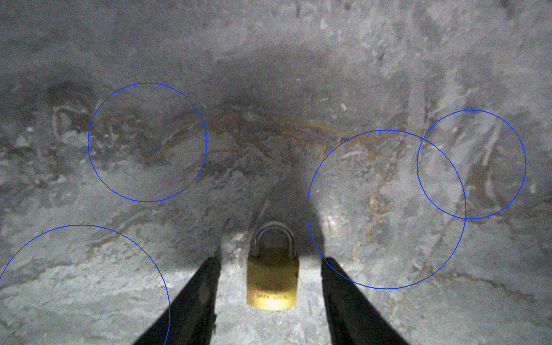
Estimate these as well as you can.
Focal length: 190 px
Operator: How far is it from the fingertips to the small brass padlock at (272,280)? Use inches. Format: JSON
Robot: {"result_in": 0.3}
